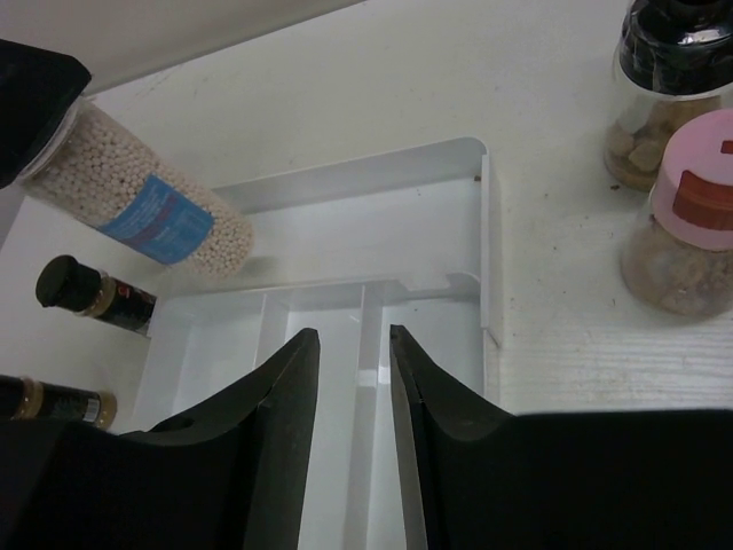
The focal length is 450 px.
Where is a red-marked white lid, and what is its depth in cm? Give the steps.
Position in the image: (693, 189)
Edge pixels: (691, 122), (691, 243)
Span in the image = 243 - 122 = 121 px
True span ~ 4.9 cm
Distance from the camera = focal length * true span / span in the image = 450 * 4.9 / 121 = 18.2 cm
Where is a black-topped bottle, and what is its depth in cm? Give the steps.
Position in the image: (75, 287)
Edge pixels: (89, 316), (102, 271)
Span in the image = sqrt((102 - 89)**2 + (316 - 271)**2) = 47 px
True span ~ 3.6 cm
Distance from the camera = focal length * true span / span in the image = 450 * 3.6 / 47 = 34.5 cm
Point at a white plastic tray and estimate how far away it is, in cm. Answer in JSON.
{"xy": [347, 264], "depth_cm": 35.2}
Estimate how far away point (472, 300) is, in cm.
29.5
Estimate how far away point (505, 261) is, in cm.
30.2
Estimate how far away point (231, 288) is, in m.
0.39
